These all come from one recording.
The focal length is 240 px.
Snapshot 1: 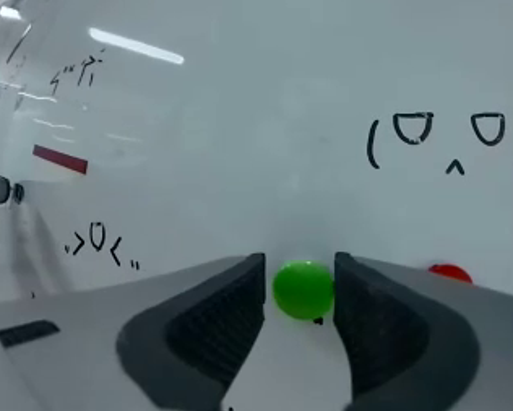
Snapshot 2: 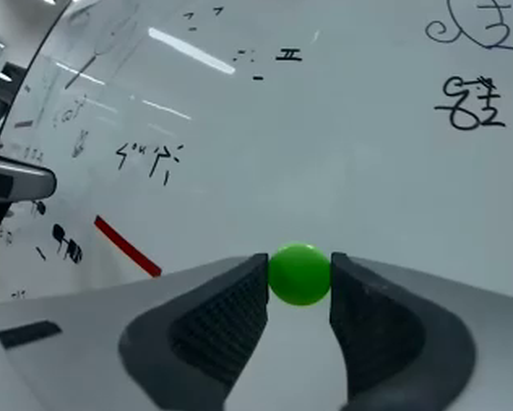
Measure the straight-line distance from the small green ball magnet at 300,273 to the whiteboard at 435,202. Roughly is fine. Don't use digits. Nine centimetres
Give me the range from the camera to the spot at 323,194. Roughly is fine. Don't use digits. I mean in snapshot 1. Twelve centimetres
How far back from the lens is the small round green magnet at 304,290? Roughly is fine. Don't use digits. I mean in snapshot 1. Twelve centimetres
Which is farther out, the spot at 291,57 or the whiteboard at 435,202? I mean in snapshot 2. The spot at 291,57
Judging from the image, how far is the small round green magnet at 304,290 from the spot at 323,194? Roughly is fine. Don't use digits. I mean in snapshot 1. Five centimetres
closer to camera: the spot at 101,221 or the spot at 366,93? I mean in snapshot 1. The spot at 366,93
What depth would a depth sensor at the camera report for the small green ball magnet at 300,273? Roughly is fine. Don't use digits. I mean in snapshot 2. Twelve centimetres
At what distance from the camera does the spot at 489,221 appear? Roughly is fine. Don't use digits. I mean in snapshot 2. Eleven centimetres
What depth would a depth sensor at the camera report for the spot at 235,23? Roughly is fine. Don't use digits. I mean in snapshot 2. Twenty centimetres
